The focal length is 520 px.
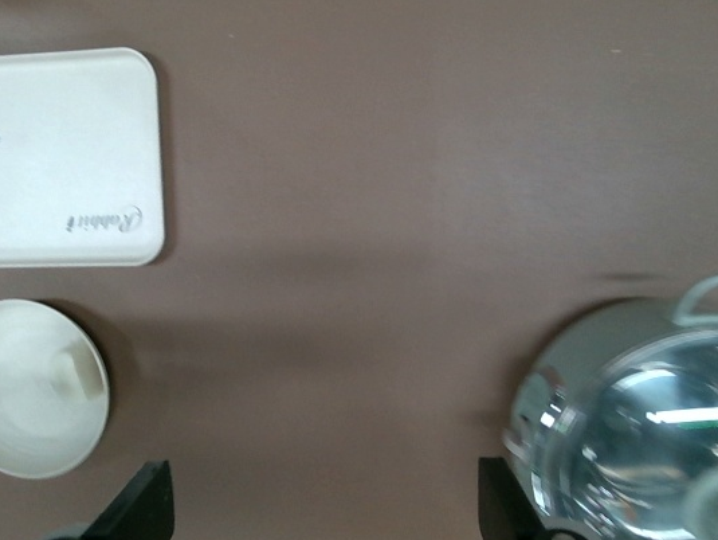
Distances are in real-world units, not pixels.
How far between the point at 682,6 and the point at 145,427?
67.4 cm

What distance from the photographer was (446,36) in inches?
19.39

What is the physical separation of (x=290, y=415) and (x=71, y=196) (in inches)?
13.00

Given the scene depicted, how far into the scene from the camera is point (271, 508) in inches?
21.82

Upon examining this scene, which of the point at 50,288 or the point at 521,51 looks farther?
the point at 50,288

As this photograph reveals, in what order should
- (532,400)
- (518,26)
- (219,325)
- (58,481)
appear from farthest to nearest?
(58,481) > (219,325) > (518,26) > (532,400)

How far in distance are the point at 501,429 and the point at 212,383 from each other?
0.303 m

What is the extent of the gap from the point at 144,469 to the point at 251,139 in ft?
1.417

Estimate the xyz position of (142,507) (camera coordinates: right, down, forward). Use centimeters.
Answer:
(-5.4, 5.9, 12.7)

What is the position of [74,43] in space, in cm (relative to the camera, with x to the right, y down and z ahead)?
(-29.7, -23.6, 54.1)

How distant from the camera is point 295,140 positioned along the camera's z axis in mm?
520

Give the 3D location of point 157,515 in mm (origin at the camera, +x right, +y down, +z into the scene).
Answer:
(-54, 66, 137)

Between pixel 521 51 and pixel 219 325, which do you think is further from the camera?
pixel 219 325

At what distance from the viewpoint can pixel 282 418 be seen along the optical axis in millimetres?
545

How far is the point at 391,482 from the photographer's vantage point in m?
0.535

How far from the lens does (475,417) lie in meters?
0.518

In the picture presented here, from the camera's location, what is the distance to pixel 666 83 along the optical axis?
47.0 cm

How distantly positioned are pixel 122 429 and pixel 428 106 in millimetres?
474

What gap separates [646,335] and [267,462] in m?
0.388

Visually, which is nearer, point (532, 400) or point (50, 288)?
point (532, 400)

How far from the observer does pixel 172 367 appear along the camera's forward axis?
557mm

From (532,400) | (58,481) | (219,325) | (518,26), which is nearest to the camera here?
(532,400)

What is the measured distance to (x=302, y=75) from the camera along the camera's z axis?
51.4 centimetres
